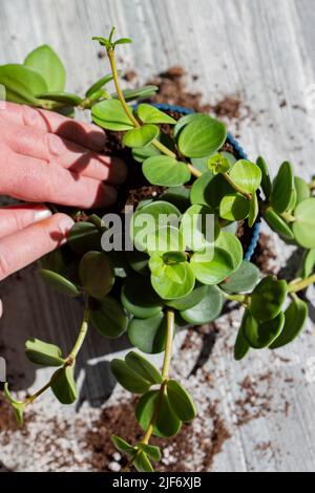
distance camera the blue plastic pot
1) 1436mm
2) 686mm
2
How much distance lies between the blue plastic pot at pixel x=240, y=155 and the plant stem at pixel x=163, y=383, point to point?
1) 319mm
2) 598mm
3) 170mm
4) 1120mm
3
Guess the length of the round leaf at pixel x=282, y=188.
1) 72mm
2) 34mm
2
